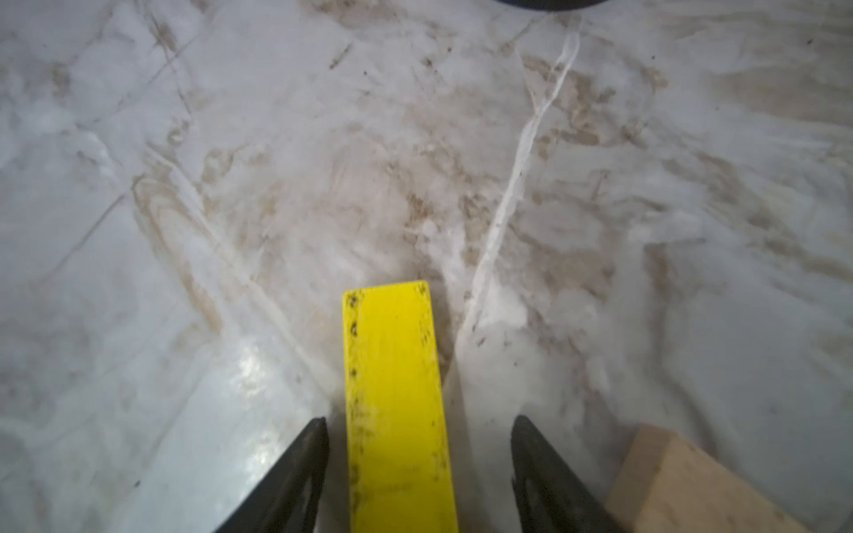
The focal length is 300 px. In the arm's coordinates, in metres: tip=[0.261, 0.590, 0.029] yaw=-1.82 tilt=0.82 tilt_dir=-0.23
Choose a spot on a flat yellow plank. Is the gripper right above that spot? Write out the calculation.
Flat yellow plank: pixel (394, 392)
Going straight down, the gripper lands at: (422, 435)
Gap right in the picture ≈ -0.009 m
Gap up in the picture ≈ 0.011 m
Picture right, in the arm's axes = (cos(yaw), sin(yaw)) = (cos(-1.82), sin(-1.82)) = (-0.247, -0.969)
Picture up, in the arm's axes = (-sin(yaw), cos(yaw)) = (0.969, -0.247)
Move = gap right * picture right + gap up * picture up = -0.009 * (-0.247, -0.969) + 0.011 * (0.969, -0.247) = (0.013, 0.006) m
Goal = tip + move = (0.261, 0.590) + (0.013, 0.006) = (0.274, 0.596) m
Distance to move = sqrt(0.013^2 + 0.006^2) = 0.014 m
Lined up (within 0.02 m)? 0.014 < 0.02, so yes
